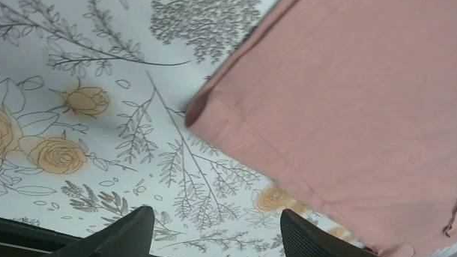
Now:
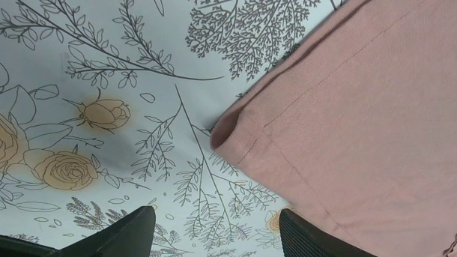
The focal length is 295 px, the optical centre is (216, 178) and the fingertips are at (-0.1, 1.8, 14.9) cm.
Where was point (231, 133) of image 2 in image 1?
[202, 114]
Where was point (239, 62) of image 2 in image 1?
[202, 47]
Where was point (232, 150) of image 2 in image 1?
[205, 130]
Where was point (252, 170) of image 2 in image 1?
[228, 148]
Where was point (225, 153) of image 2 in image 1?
[199, 133]
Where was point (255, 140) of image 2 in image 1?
[227, 119]
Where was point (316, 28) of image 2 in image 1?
[270, 11]
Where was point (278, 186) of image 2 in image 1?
[257, 163]
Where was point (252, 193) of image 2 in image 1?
[235, 172]
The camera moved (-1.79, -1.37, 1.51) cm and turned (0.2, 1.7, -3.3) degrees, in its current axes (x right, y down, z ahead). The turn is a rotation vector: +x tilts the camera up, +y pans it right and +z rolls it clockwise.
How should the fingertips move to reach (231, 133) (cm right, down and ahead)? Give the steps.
In image 1: (202, 114)
Lens distortion: small
With the camera's turn undone = (202, 114) rotated by (-0.2, -1.7, 3.3) degrees = (197, 114)
Disparity in x = 197 - 231 = -34 px
Pixels from centre = 197 - 216 = -19 px
Depth = (focal length * move right - pixels from centre * move ahead) / disparity = (295 * (-1.79) - (-19) * 1.51) / (-34) = (-528.05 - (-28.69)) / (-34) = -499.36 / (-34) = 14.7 cm
Right of the camera = (x - centre x) * depth / focal length = (231 - 216) * 14.7 / 295 = 0.7 cm
Down from the camera = (y - centre y) * depth / focal length = (133 - 178) * 14.7 / 295 = -2.2 cm
From the fingertips = (right, down, depth) - fingertips = (0.7, -2.2, 14.7) - (-0.1, 1.8, 14.9) = (0.8, -4.0, -0.2) cm
If I closed now, would that point be between the fingertips? no
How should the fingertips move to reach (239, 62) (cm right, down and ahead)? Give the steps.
In image 1: (202, 47)
Lens distortion: small
With the camera's turn undone = (202, 47) rotated by (-0.2, -1.7, 3.3) degrees = (201, 47)
Disparity in x = 201 - 239 = -38 px
Pixels from centre = 201 - 216 = -15 px
Depth = (focal length * move right - pixels from centre * move ahead) / disparity = (295 * (-1.79) - (-15) * 1.51) / (-38) = (-528.05 - (-22.65)) / (-38) = -505.4 / (-38) = 13.3 cm
Right of the camera = (x - centre x) * depth / focal length = (239 - 216) * 13.3 / 295 = 1.0 cm
Down from the camera = (y - centre y) * depth / focal length = (62 - 178) * 13.3 / 295 = -5.2 cm
From the fingertips = (right, down, depth) - fingertips = (1.0, -5.2, 13.3) - (-0.1, 1.8, 14.9) = (1.1, -7.0, -1.6) cm
If I closed now, would that point be between the fingertips? no
